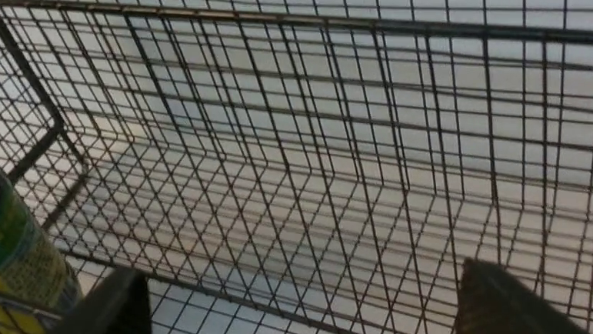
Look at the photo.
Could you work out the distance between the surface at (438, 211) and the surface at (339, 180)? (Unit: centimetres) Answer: 6.6 cm
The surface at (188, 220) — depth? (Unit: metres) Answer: 0.438 m
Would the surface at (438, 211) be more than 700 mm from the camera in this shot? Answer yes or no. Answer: no
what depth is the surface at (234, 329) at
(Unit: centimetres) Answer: 37.2 cm
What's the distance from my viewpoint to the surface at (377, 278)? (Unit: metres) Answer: 0.375 m
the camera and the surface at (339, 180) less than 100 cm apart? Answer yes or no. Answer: yes
